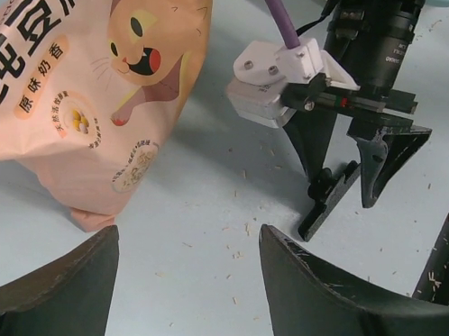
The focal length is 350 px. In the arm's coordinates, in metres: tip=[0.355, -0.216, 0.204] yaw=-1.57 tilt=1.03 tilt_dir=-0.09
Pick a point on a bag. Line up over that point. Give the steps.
Bag: at (68, 83)
Spot straight below the gripper: (163, 236)
Error right in the image ≈ -0.066 m
Error up in the image ≈ 0.090 m
Image right, in the arm's axes = (cos(yaw), sin(yaw)) = (cos(-1.57), sin(-1.57)) = (0.001, -1.000)
Image up, in the arm's axes = (-sin(yaw), cos(yaw)) = (1.000, 0.001)
Move = error right · image right + error up · image up = -0.066 · (0.001, -1.000) + 0.090 · (1.000, 0.001) = (0.090, 0.066) m
New position = tip + move = (0.355, -0.216) + (0.090, 0.066) = (0.445, -0.150) m
Length of the move = √(0.090² + 0.066²) = 0.112 m
Already lined up (within 0.02 m)? 0.112 ≥ 0.02, so no
